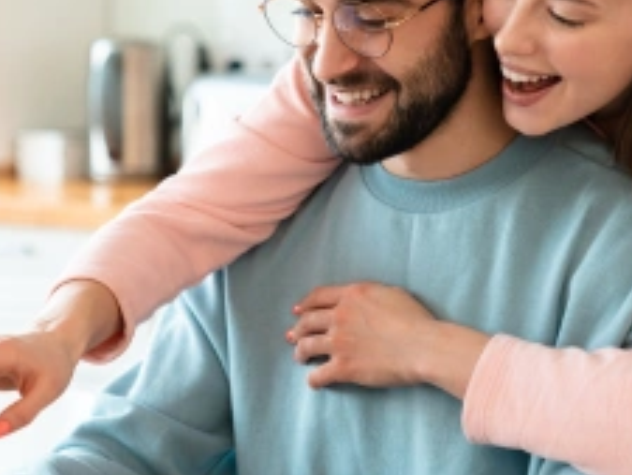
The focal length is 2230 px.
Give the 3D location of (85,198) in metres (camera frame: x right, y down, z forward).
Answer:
(-0.36, -0.06, 3.44)

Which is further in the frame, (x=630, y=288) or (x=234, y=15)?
(x=234, y=15)

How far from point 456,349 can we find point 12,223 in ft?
6.30

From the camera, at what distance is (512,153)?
5.63ft

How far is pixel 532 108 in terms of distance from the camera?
1.62 m

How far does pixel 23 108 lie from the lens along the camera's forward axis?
3.83 metres

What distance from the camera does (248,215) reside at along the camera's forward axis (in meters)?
1.78

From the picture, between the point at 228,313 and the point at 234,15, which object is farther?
the point at 234,15

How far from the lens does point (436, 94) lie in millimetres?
1682

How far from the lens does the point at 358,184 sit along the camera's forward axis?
1774 mm

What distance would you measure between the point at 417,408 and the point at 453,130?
0.22 m

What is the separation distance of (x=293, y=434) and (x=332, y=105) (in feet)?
0.86

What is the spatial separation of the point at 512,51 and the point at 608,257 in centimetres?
16

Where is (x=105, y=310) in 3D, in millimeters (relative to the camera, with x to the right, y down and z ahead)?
(-164, 57, 1725)

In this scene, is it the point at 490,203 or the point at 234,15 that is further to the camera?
the point at 234,15

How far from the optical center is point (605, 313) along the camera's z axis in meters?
1.60

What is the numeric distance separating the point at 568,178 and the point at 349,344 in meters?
0.21

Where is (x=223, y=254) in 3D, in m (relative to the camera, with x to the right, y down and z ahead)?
(-0.07, 0.01, 1.79)

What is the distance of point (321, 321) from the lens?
167 cm

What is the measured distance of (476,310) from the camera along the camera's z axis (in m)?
1.67

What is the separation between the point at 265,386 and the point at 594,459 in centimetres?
36
